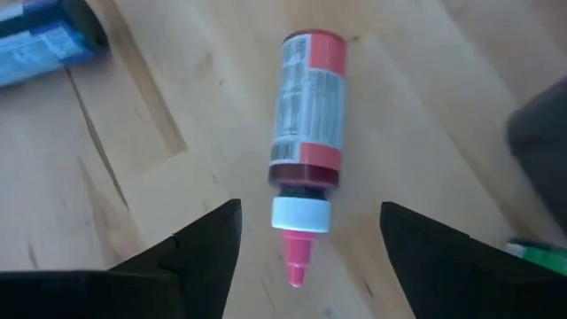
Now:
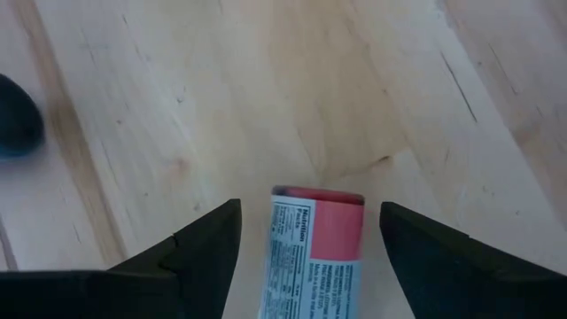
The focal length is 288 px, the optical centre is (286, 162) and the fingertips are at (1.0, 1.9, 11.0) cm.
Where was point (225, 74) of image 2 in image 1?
out of view
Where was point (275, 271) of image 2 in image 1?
[284, 83]
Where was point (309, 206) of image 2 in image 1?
[305, 38]
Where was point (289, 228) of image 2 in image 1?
[292, 54]
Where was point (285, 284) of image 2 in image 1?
[290, 87]
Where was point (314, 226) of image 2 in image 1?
[308, 49]
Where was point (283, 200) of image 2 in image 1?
[288, 41]
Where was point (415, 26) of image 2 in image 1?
out of view
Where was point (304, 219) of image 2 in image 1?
[301, 46]
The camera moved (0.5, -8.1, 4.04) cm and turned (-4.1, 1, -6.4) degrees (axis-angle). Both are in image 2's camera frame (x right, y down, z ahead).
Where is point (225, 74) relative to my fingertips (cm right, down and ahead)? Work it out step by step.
Match in image 1: out of view, so can't triangulate
Estimated depth ≈ 13.1 cm
Right of the camera = (x - centre x) * depth / focal length = (225 - 286) * 13.1 / 288 = -2.8 cm
Down from the camera = (y - centre y) * depth / focal length = (74 - 162) * 13.1 / 288 = -4.0 cm
Offset = (right, down, depth) - fingertips = (-2.8, -4.0, 13.1) - (1.0, 1.9, 11.0) = (-3.8, -5.9, 2.1) cm
If I closed now, would that point be between the fingertips? no
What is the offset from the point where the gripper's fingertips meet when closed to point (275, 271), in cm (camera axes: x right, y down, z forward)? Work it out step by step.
Match in image 1: (284, 83)
Lens distortion: small
Without the rotation = (284, 83) rotated by (4.1, -1, 6.4) degrees = (289, 60)
Disparity in y = 60 - 271 = -211 px
Pixels from centre = 60 - 162 = -102 px
Depth = (focal length * move down - pixels from centre * move ahead) / disparity = (288 * (-8.1) - (-102) * 4.04) / (-211) = (-2332.8 - (-412.08)) / (-211) = -1920.72 / (-211) = 9.1 cm
Right of the camera = (x - centre x) * depth / focal length = (275 - 286) * 9.1 / 288 = -0.3 cm
Down from the camera = (y - centre y) * depth / focal length = (271 - 162) * 9.1 / 288 = 3.4 cm
Offset = (right, down, depth) - fingertips = (-0.3, 3.4, 9.1) - (1.0, 1.9, 11.0) = (-1.3, 1.5, -1.9) cm
If I closed now, would that point be between the fingertips? yes
